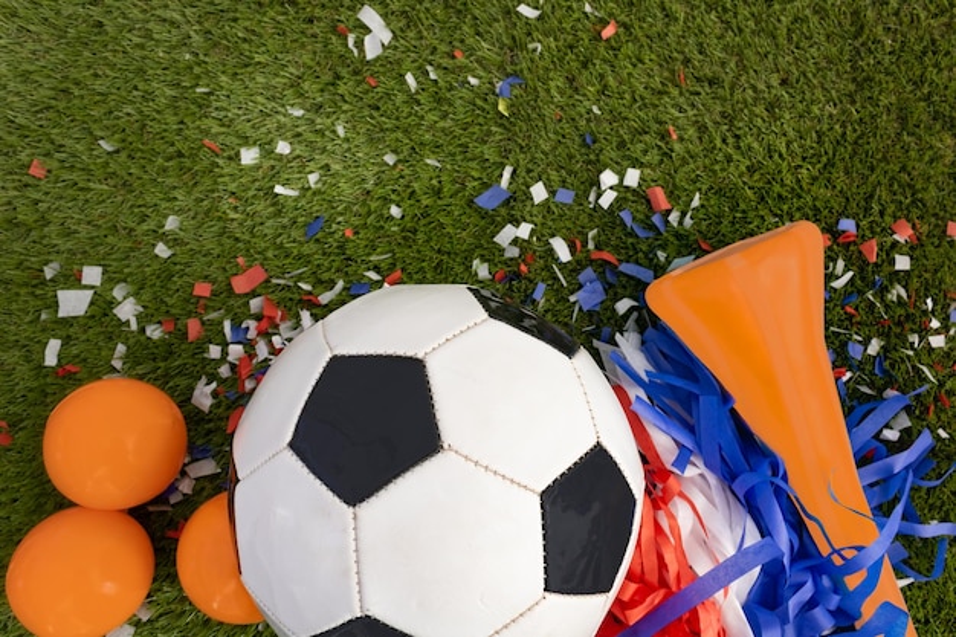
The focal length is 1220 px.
The white panel on ball near (510, 404) — how wide is it in reality?
Options: 0.9 in | 3.3 in | 1.7 in | 6.3 in
=> 3.3 in
The black pentagon panel on ball near (367, 423) — how wide is it in reality?
Options: 6.0 in | 2.8 in | 12.5 in | 1.4 in
=> 2.8 in
The orange balloon near (115, 443) — how wide is it in reality?
Options: 1.5 in | 3.2 in
=> 3.2 in
Say which is more distant from the camera: the orange balloon near (115, 443) or the black pentagon panel on ball near (367, 423).
Options: the orange balloon | the black pentagon panel on ball
=> the orange balloon
